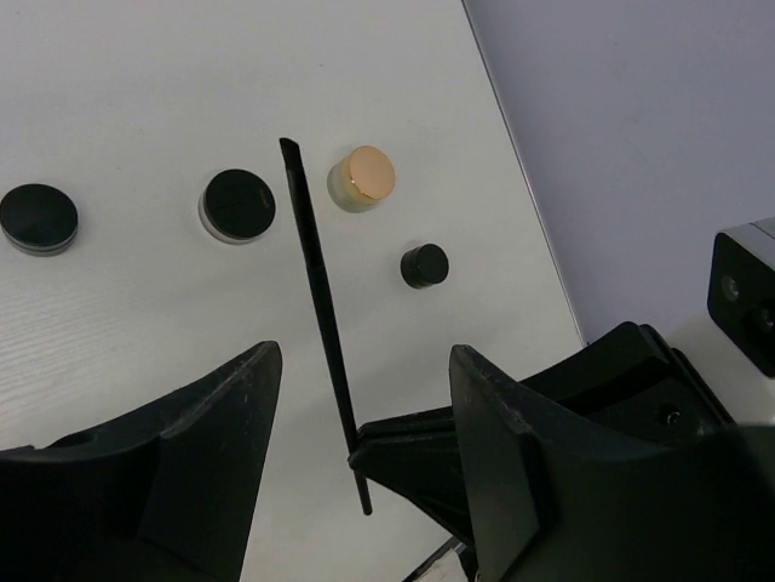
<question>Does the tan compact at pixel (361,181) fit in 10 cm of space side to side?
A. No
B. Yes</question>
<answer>B.</answer>
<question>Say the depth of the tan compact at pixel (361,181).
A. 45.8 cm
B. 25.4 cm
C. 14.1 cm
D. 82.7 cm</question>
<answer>A.</answer>
